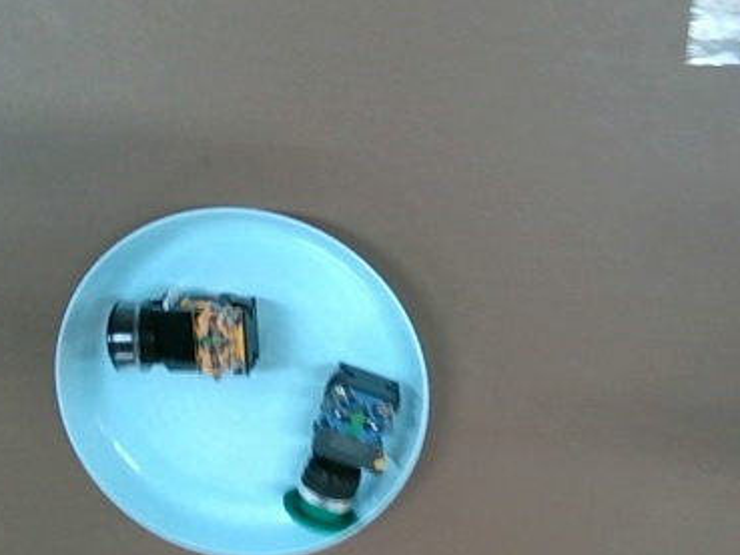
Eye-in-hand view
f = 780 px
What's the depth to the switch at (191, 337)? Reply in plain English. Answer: I'd estimate 14.1 in.
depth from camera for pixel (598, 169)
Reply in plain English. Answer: 14.2 in from the camera.
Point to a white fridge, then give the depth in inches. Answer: I can't spot any white fridge.
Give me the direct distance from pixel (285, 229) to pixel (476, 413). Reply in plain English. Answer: I'd say 5.2 in.
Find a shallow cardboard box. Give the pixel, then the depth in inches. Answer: I can't answer that: there isn't a shallow cardboard box in the photo.
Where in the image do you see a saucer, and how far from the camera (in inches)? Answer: (219, 485), 16.0 in
